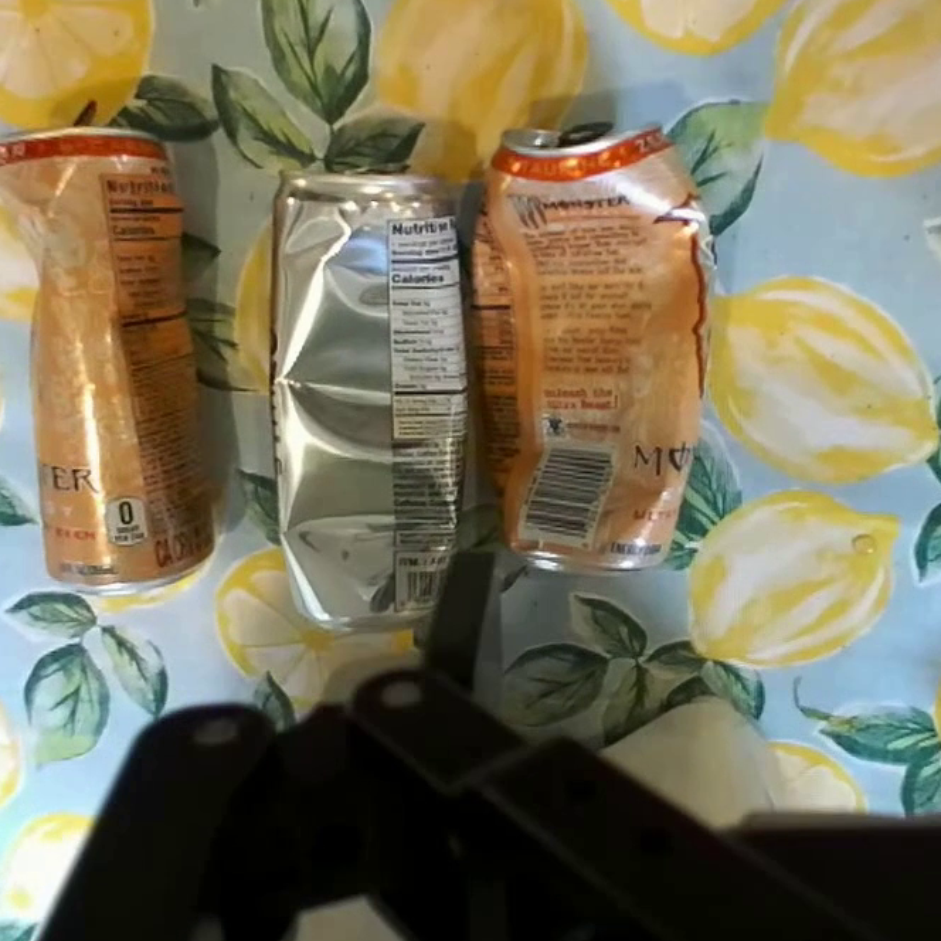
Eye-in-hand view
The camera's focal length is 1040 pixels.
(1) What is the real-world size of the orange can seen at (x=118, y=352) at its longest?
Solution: 15 cm
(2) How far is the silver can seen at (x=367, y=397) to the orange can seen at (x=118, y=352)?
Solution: 8 cm
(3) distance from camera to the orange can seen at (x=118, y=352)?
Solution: 34 cm
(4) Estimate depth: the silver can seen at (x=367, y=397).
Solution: 35 cm
